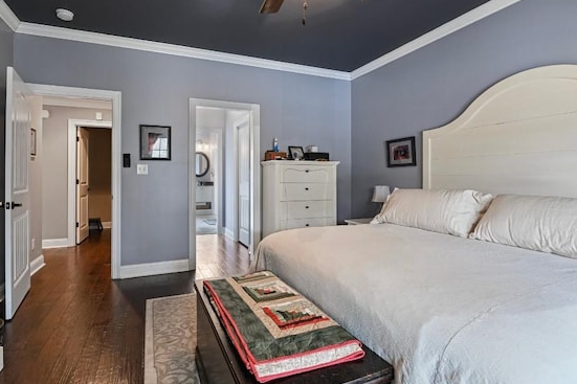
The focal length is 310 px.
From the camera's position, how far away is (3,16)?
2553 millimetres

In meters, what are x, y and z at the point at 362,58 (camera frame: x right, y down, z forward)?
(0.93, -1.69, 3.94)

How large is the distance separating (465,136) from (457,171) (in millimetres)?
322

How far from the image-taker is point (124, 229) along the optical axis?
132 inches

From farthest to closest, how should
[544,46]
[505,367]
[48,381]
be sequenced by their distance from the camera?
[544,46] → [48,381] → [505,367]

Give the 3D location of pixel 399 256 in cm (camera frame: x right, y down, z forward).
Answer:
(57, 33, 165)

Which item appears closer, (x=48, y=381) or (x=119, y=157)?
(x=48, y=381)

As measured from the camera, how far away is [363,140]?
14.2 feet

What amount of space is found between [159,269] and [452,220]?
299cm

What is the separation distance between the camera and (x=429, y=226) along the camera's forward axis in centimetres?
245

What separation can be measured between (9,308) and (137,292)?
37.2 inches

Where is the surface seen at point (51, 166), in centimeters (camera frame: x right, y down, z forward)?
(-369, -40, 467)

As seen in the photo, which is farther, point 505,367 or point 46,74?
point 46,74

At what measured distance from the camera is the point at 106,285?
10.2 ft

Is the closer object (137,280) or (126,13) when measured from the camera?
(126,13)

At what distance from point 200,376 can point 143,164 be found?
242cm

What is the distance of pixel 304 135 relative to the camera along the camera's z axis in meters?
4.29

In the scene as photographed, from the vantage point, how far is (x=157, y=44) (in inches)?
132

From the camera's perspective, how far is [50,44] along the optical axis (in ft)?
9.79

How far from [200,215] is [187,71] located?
585cm

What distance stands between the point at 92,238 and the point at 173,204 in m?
2.99

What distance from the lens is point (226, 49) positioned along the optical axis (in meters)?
3.57

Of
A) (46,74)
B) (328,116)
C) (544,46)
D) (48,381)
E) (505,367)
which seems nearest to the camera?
(505,367)
